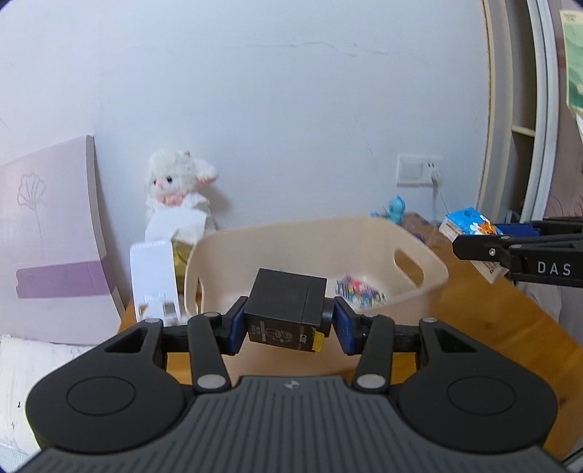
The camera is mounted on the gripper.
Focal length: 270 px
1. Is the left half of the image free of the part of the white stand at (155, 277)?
No.
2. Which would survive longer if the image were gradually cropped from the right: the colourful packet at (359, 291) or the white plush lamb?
The white plush lamb.
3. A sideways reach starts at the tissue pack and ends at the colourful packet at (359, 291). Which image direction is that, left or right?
Left.
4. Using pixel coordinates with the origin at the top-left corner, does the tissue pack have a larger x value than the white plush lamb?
Yes.
